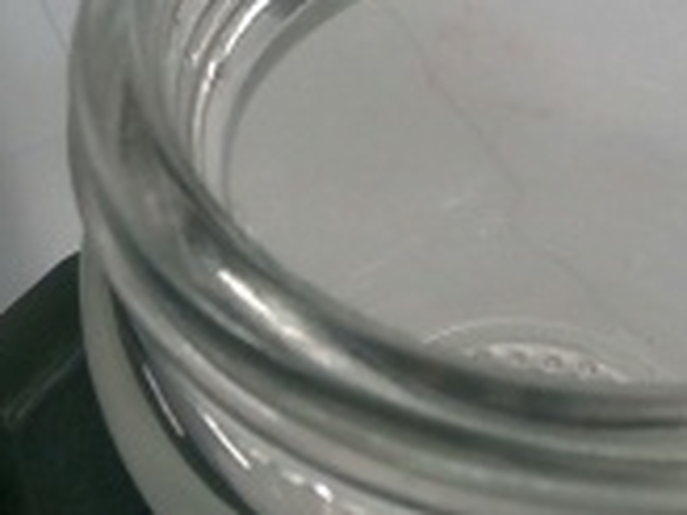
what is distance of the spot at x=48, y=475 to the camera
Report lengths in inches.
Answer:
Its depth is about 2.8in.
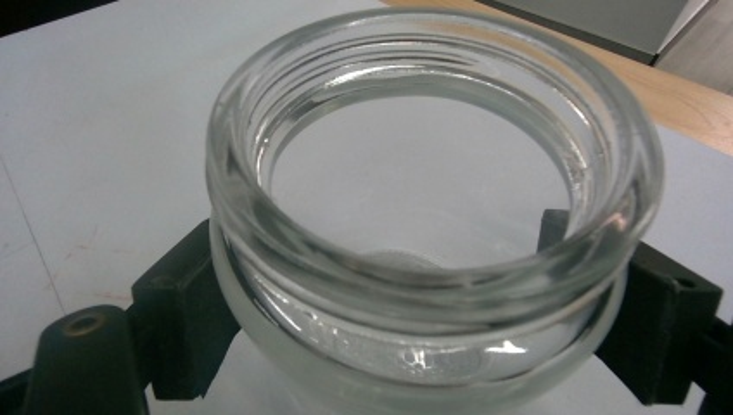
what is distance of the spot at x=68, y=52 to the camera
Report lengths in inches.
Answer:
Its depth is about 11.3in.
